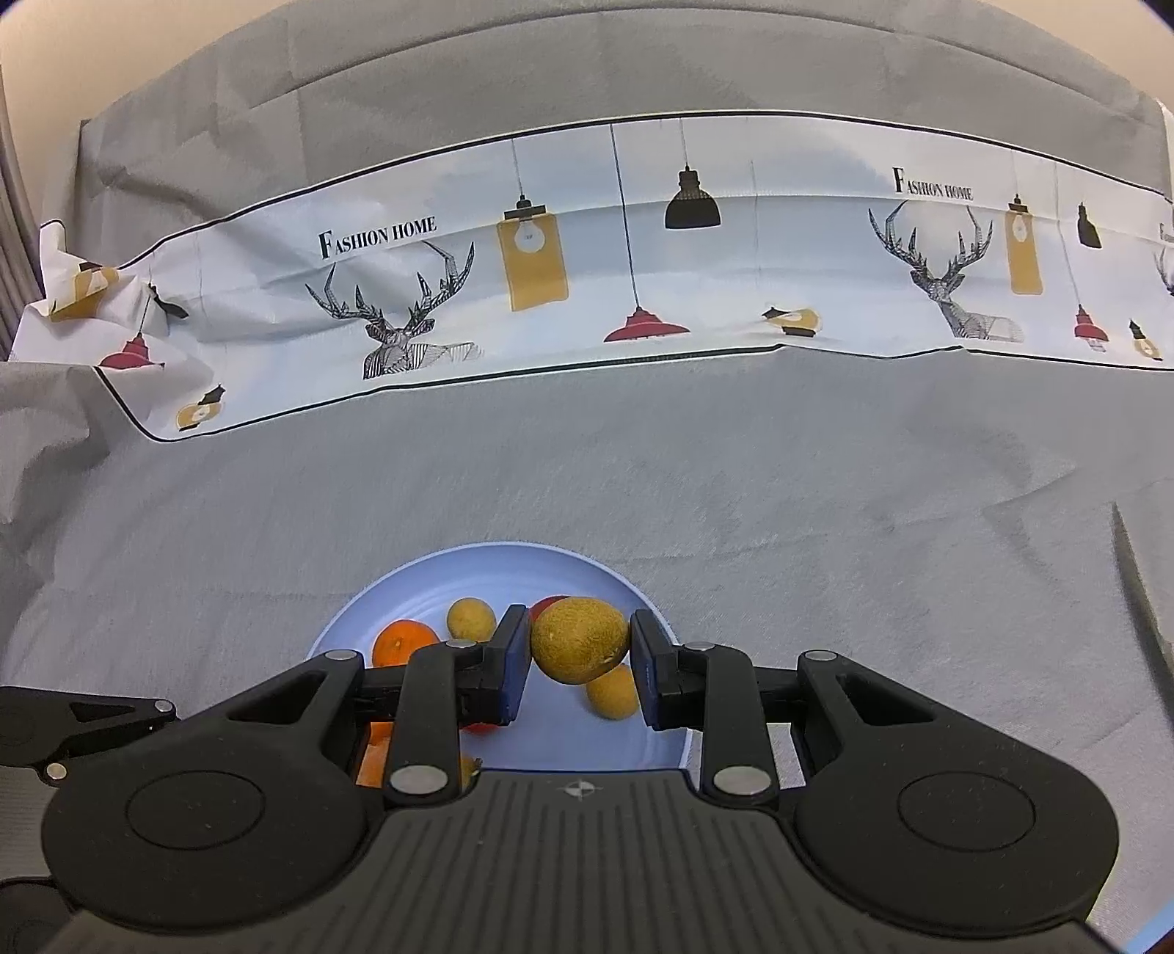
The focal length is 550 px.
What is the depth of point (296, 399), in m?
0.489
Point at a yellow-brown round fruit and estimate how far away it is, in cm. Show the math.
Position in the image: (580, 637)
Edges: (538, 666), (618, 611)
Span in the image = √((618 - 538)² + (666 - 611)²) = 97 px
Actual span ≈ 2.5 cm
Distance from the camera = focal length × actual span / span in the image = 550 × 2.5 / 97 = 14.2 cm
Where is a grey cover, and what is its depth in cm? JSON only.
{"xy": [910, 514], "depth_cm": 31.7}
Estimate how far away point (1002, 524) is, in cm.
29.6
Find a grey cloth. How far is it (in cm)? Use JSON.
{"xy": [320, 91], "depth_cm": 41.1}
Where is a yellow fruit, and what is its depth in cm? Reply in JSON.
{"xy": [613, 697], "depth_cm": 24.0}
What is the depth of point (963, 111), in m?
0.414
